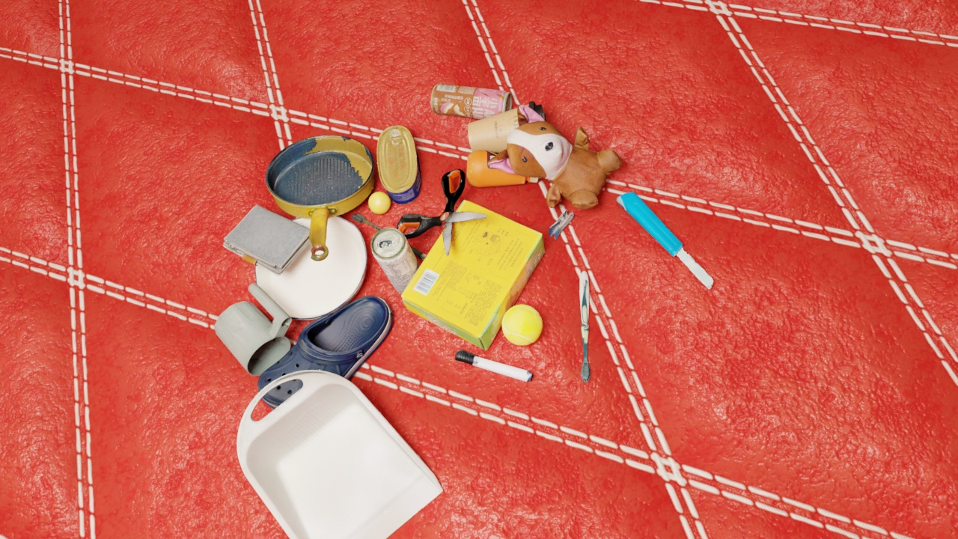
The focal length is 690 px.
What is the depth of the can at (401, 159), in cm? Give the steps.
Edge pixels: (392, 125), (404, 203)
Actual size ≈ 14.6 cm
Apparent size = √((404 - 392)² + (203 - 125)²) = 79 px
Distance = focal length × actual size / apparent size = 690 × 14.6 / 79 = 127.5 cm
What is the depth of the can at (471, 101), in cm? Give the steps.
Edge pixels: (430, 97), (512, 107)
Actual size ≈ 15.7 cm
Apparent size = √((512 - 430)² + (107 - 97)²) = 83 px
Distance = focal length × actual size / apparent size = 690 × 15.7 / 83 = 130.5 cm
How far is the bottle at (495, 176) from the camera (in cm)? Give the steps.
Edge pixels: (467, 182), (537, 178)
Actual size ≈ 12.6 cm
Apparent size = √((537 - 467)² + (182 - 178)²) = 70 px
Distance = focal length × actual size / apparent size = 690 × 12.6 / 70 = 124.2 cm
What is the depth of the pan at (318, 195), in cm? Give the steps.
Edge pixels: (269, 163), (327, 255)
Actual size ≈ 18.9 cm
Apparent size = √((327 - 269)² + (255 - 163)²) = 109 px
Distance = focal length × actual size / apparent size = 690 × 18.9 / 109 = 119.6 cm
